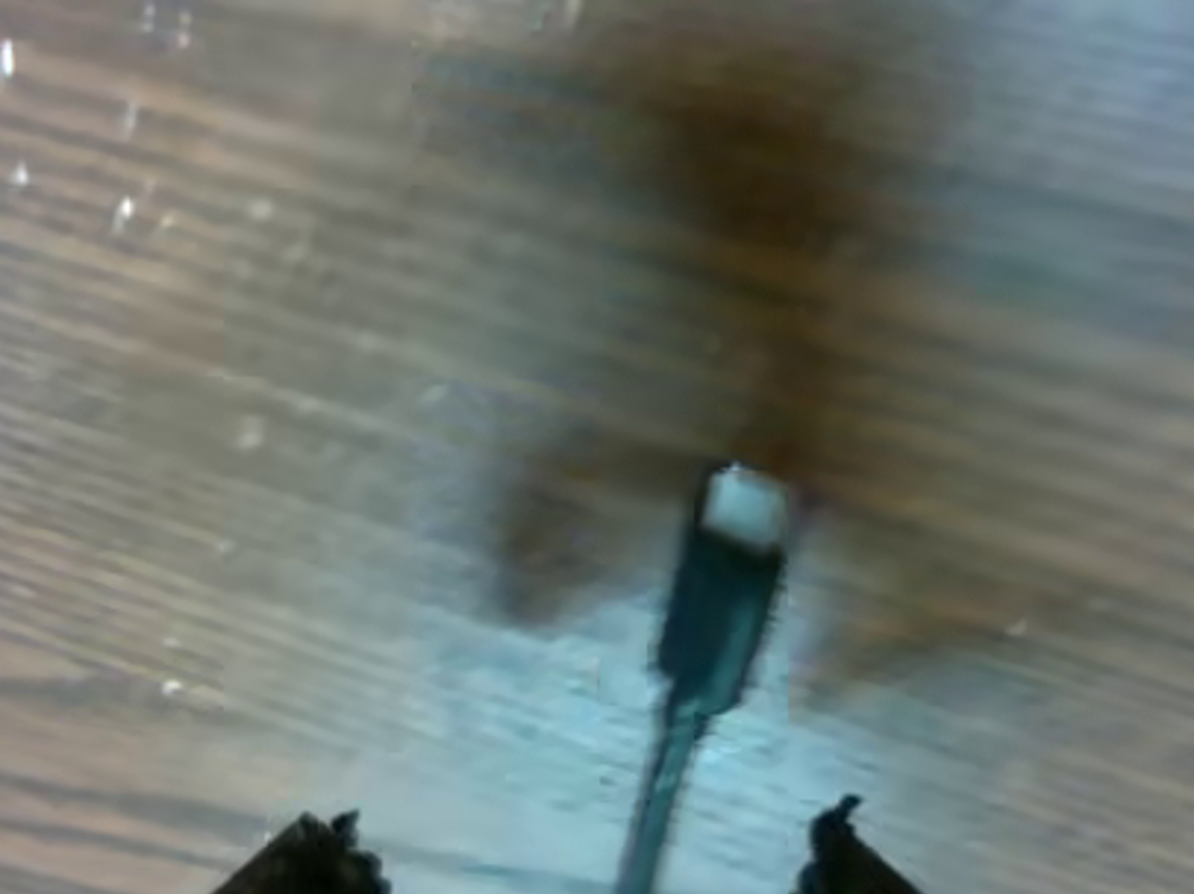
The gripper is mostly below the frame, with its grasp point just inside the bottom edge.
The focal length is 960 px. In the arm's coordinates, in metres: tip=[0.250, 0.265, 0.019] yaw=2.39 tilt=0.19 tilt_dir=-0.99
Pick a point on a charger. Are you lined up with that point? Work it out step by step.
Charger: pixel (713, 604)
Going straight down, the gripper lands at: (634, 713)
Offset right in the picture ≈ 0.010 m
Offset up in the picture ≈ 0.019 m
Picture right, in the arm's axes = (cos(yaw), sin(yaw)) = (cos(2.39), sin(2.39)) = (-0.731, 0.683)
Picture up, in the arm's axes = (-sin(yaw), cos(yaw)) = (-0.683, -0.731)
Move = offset right · picture right + offset up · picture up = 0.010 · (-0.731, 0.683) + 0.019 · (-0.683, -0.731) = (-0.020, -0.007) m
Goal = tip + move = (0.250, 0.265) + (-0.020, -0.007) = (0.230, 0.258) m
Length of the move = √((-0.020)² + (-0.007)²) = 0.021 m
Lined up (within 0.02 m)? 0.021 ≥ 0.02, so no
